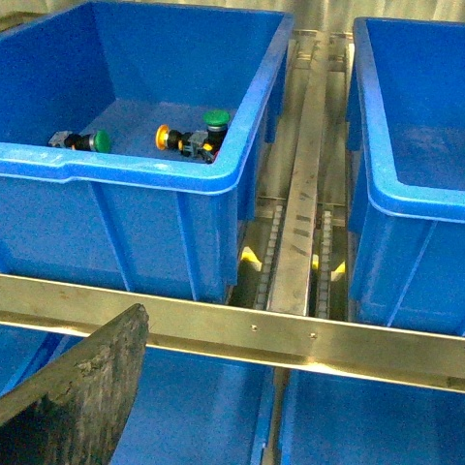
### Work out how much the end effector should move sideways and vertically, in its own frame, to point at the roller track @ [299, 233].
The gripper should go 0.024 m right and 0.140 m down.

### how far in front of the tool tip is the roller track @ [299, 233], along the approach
It's 0.293 m.

